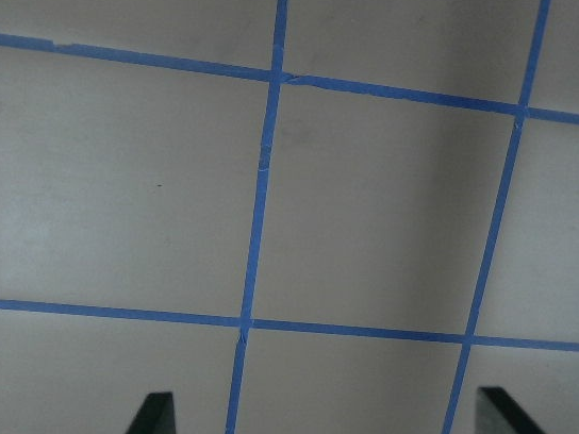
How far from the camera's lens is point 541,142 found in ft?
1.589

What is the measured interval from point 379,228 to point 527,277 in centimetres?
17.0

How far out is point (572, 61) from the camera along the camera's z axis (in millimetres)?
470

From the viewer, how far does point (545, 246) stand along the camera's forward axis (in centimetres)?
51.0

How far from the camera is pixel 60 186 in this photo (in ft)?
1.460

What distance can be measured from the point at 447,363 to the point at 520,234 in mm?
156

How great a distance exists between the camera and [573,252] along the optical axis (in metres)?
0.515

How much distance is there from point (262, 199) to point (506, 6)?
28.3 centimetres

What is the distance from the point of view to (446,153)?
47.7cm

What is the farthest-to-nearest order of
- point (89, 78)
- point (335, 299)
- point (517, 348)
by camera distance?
1. point (517, 348)
2. point (335, 299)
3. point (89, 78)

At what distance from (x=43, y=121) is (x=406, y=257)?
36.0cm

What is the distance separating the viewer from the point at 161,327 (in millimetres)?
486

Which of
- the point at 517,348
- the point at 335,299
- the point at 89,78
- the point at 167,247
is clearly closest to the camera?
the point at 89,78

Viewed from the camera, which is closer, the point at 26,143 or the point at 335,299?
the point at 26,143

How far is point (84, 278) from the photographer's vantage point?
0.466m

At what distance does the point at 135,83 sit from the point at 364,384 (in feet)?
1.232

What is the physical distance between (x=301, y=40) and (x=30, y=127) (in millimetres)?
250

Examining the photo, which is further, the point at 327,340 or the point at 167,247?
the point at 327,340

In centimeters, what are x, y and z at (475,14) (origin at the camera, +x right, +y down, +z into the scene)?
(16.8, -18.3, 45.0)

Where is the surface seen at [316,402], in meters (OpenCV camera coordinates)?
(0.029, 0.197, 0.523)

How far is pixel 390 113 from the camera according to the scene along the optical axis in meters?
0.463

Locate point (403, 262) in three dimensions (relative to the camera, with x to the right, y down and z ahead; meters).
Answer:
(0.115, 0.045, 0.497)

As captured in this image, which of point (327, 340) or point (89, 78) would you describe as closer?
point (89, 78)
